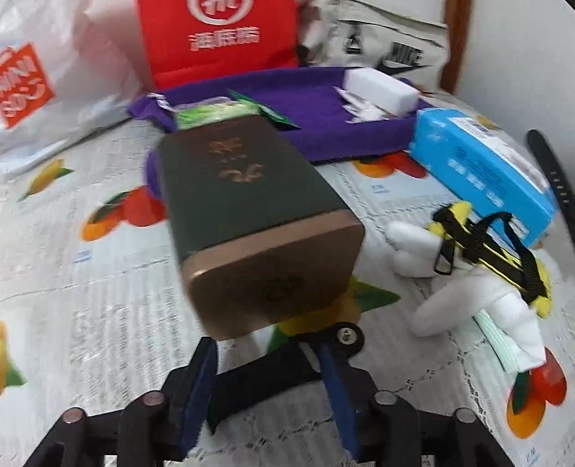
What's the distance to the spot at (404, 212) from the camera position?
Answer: Approximately 0.217 metres
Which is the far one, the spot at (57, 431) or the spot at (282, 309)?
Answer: The spot at (282, 309)
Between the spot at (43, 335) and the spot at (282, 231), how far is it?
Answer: Approximately 0.171 metres
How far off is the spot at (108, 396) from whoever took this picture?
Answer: Approximately 0.107 metres
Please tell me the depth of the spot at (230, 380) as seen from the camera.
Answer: Approximately 0.122 metres
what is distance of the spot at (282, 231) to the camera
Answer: Approximately 0.109 metres
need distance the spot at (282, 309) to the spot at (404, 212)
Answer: Approximately 0.138 metres
